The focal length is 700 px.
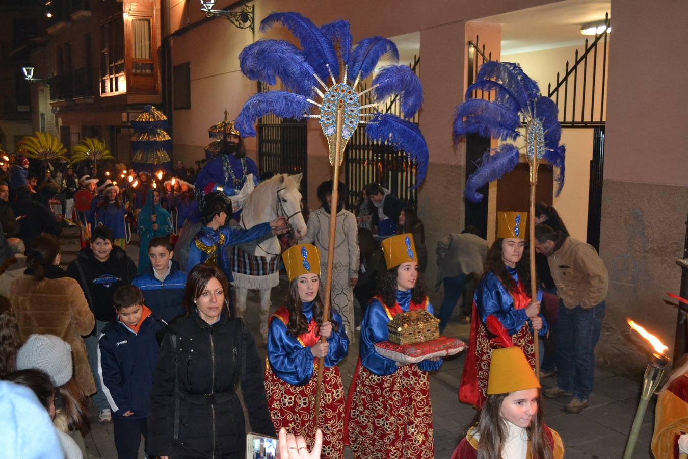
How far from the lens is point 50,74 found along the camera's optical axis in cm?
4003

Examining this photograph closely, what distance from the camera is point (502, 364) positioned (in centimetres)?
330

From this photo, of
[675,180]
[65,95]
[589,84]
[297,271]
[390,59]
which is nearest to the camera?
[297,271]

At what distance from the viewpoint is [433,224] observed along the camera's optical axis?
10594mm

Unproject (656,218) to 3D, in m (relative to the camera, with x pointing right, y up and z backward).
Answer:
(3.29, 0.12, -7.34)

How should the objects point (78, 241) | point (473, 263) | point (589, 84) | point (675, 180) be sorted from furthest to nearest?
point (78, 241) > point (589, 84) > point (473, 263) > point (675, 180)

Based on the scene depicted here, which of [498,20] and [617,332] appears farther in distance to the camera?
[498,20]

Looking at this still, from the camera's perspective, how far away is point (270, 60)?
512 centimetres

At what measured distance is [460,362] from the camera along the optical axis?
27.8 feet

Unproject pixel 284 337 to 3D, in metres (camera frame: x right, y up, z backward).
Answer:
(-0.40, -0.74, -4.74)

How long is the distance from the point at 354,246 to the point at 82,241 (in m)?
4.94

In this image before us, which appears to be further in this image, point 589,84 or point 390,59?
point 589,84

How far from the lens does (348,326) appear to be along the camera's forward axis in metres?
8.93

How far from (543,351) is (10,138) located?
46926 mm

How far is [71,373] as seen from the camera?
382 centimetres

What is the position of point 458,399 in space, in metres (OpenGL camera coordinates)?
(1.18, -1.75, -7.17)

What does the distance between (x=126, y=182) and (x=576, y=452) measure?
14.0 metres

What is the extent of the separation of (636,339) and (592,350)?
2.82 feet

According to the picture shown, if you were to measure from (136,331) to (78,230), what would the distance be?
1692 cm

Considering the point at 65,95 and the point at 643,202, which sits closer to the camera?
the point at 643,202

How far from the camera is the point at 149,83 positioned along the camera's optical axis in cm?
2517

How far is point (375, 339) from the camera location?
5176 millimetres

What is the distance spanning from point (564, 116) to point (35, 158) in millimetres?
18151
